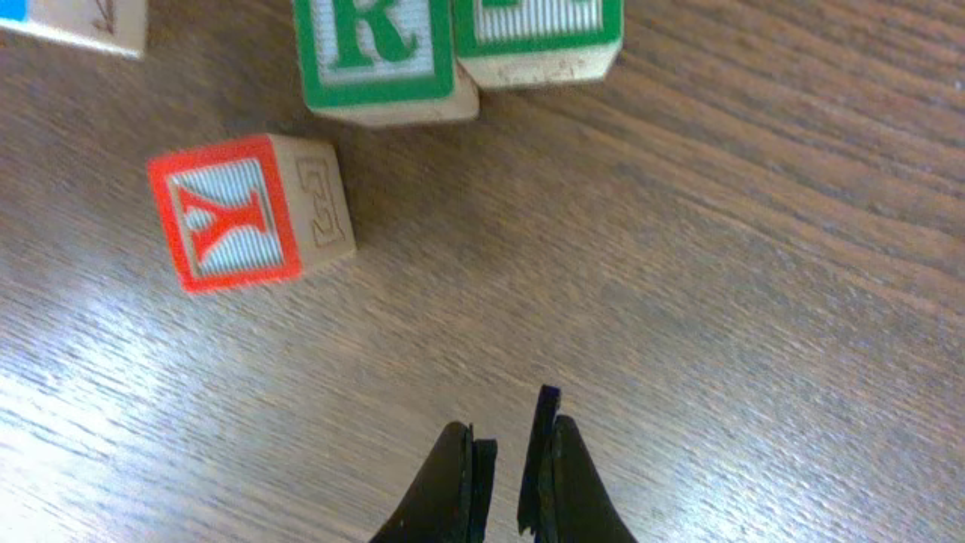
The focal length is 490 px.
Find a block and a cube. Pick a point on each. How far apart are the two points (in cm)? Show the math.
Block: pixel (249, 195), depth: about 10.0 cm
Cube: pixel (531, 42), depth: about 8.7 cm
Gap in the image plane: about 6.2 cm
Depth gap = 10.0 - 8.7 = 1.3 cm
Total distance = sqrt(gap in the image plane^2 + depth gap^2) = sqrt(6.2^2 + 1.3^2) = 6.3 cm
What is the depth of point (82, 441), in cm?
16.0
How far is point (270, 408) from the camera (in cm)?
14.6
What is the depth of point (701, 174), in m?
0.115
